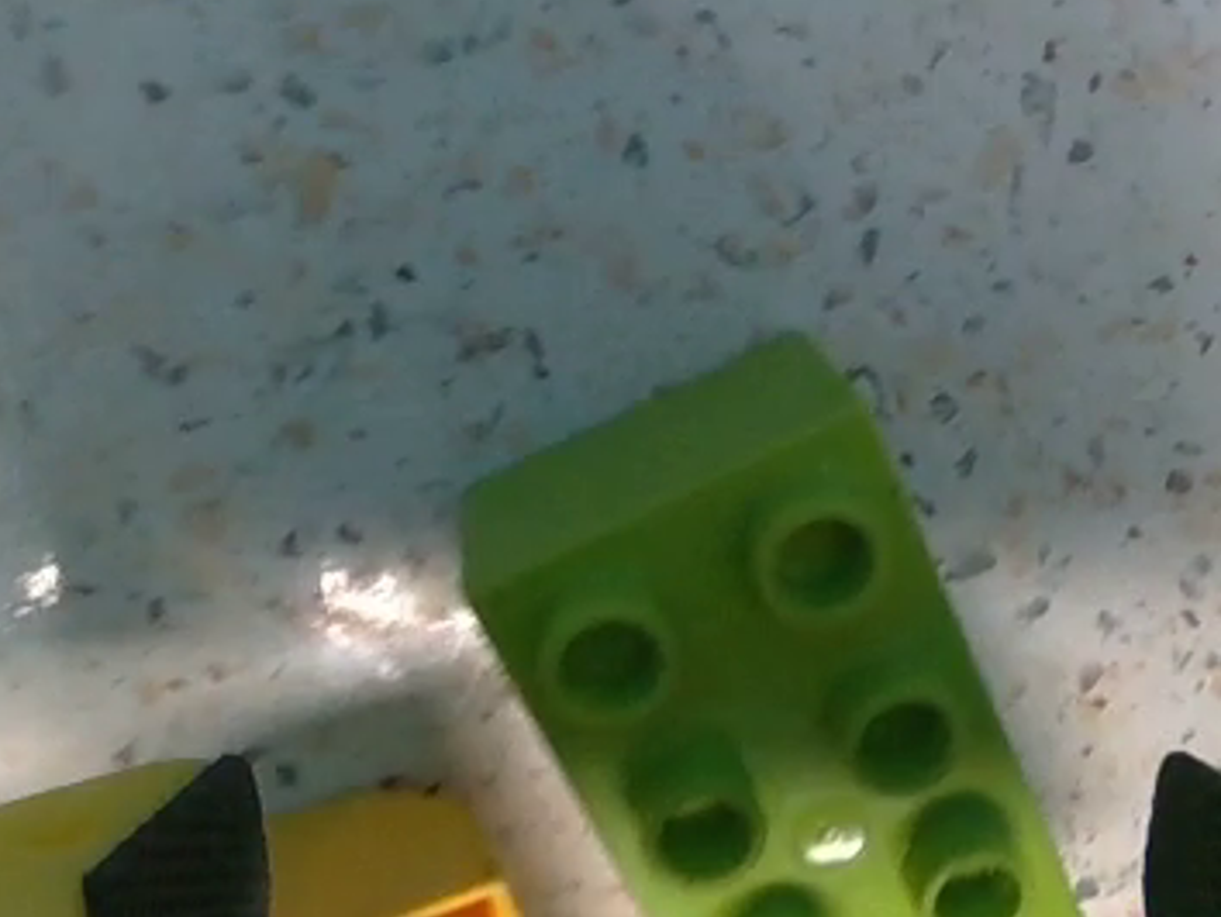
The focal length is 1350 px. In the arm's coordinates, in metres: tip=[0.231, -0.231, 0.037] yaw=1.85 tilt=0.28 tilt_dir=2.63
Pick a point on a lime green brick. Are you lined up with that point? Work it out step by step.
Lime green brick: pixel (701, 577)
Where the gripper would land: (696, 799)
Error right in the picture ~ 0.001 m
Error up in the picture ~ 0.016 m
Picture right, in the arm's axes = (cos(yaw), sin(yaw)) = (cos(1.85), sin(1.85)) = (-0.276, 0.961)
Picture up, in the arm's axes = (-sin(yaw), cos(yaw)) = (-0.961, -0.276)
Move = error right * picture right + error up * picture up = 0.001 * (-0.276, 0.961) + 0.016 * (-0.961, -0.276) = (-0.016, -0.003) m
Target = tip + move = (0.231, -0.231) + (-0.016, -0.003) = (0.215, -0.234) m
Length of the move = sqrt((-0.016)**2 + (-0.003)**2) = 0.016 m
Lined up (within 0.02 m)? 0.016 < 0.02, so yes
